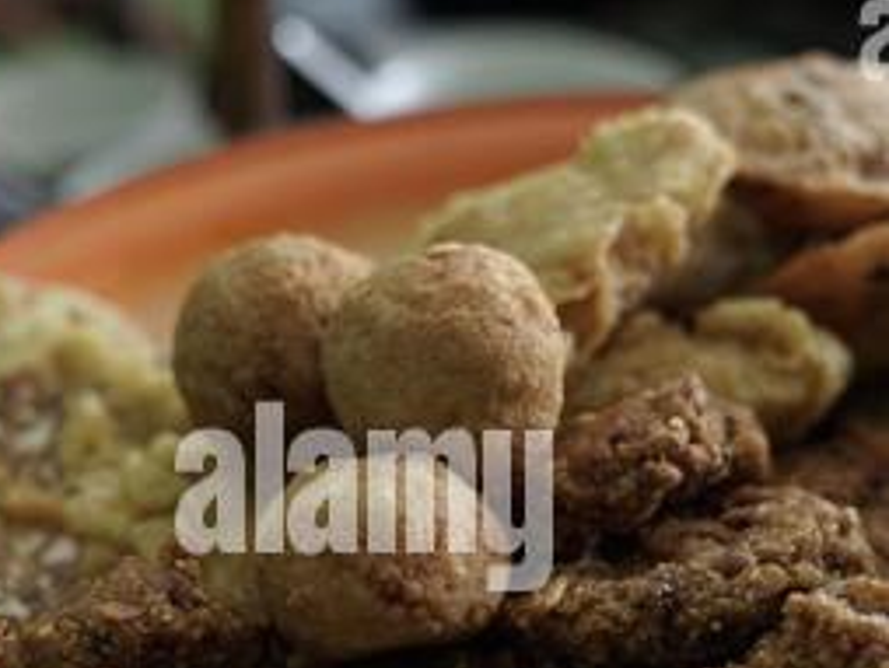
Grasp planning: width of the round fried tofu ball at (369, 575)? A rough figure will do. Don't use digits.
Forty millimetres
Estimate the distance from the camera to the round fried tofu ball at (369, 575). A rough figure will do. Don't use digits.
Five hundred fifty-four millimetres
